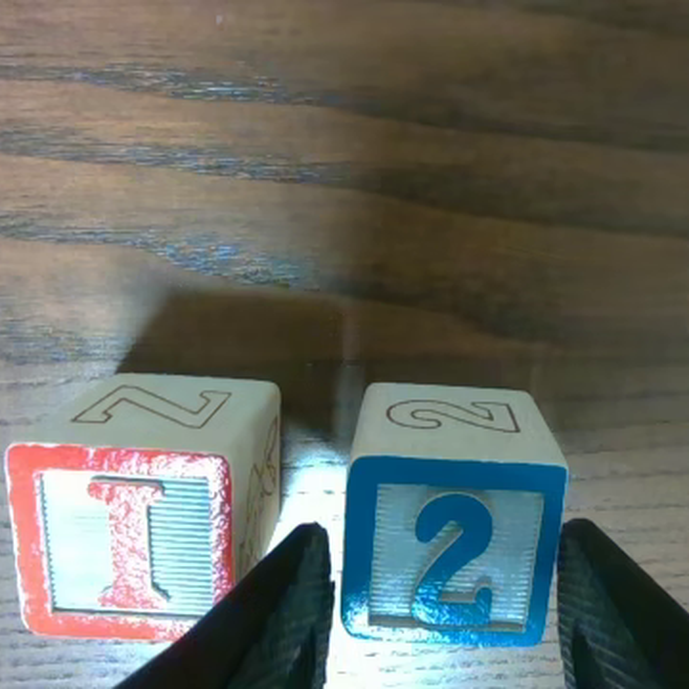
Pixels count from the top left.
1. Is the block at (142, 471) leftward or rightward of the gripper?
left
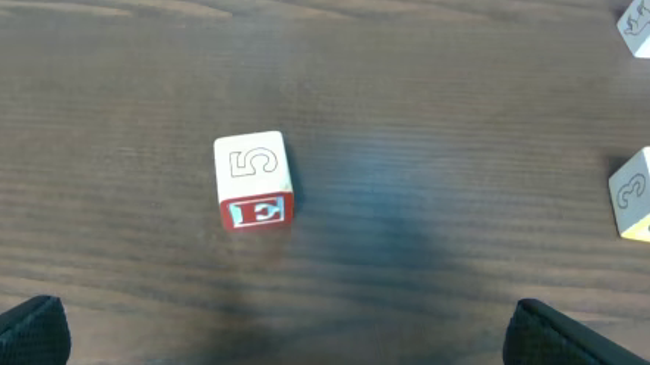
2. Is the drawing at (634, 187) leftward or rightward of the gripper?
right
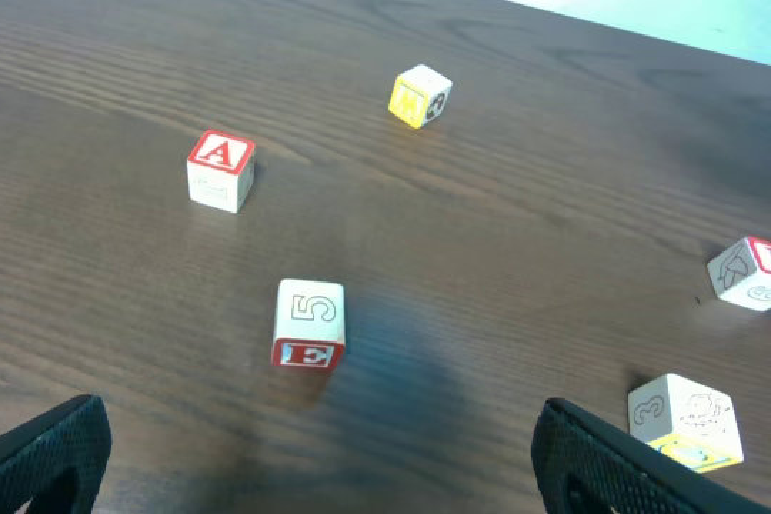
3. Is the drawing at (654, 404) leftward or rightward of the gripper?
right
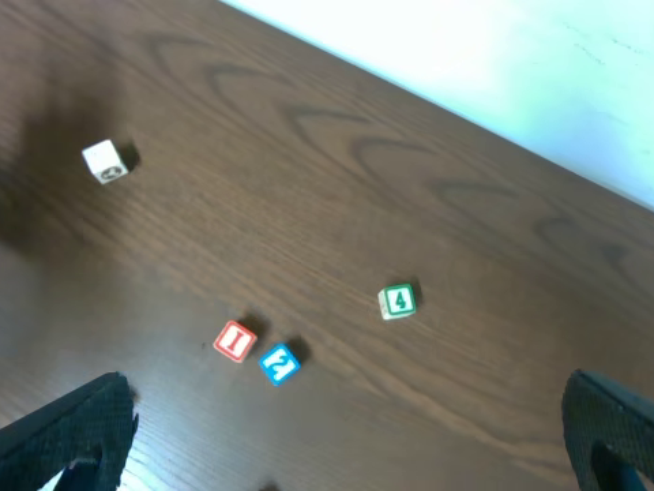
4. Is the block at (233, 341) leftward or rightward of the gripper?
left
